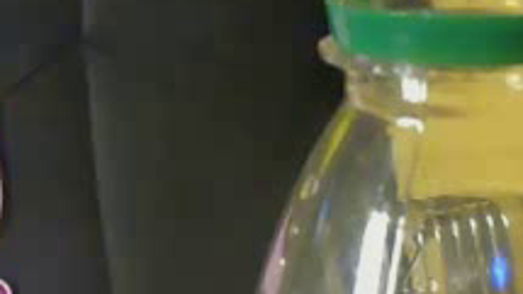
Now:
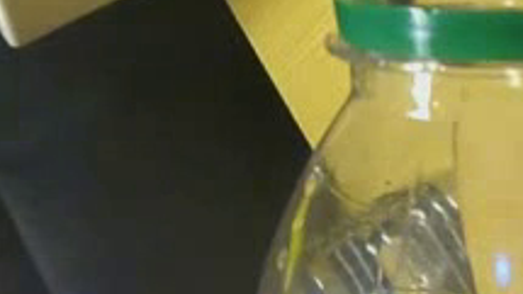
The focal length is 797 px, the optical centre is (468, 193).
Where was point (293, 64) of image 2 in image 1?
hidden
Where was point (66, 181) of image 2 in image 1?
[153, 83]
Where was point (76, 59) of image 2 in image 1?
out of view
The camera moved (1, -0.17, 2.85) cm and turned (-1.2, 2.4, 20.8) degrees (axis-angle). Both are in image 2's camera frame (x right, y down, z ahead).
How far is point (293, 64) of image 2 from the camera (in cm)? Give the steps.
Same point in image 1: hidden, so can't triangulate
Depth ≈ 55.6 cm
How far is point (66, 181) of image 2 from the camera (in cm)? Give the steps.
Same point in image 1: (153, 83)
Lens distortion: too large to triangulate
Depth ≈ 56.2 cm
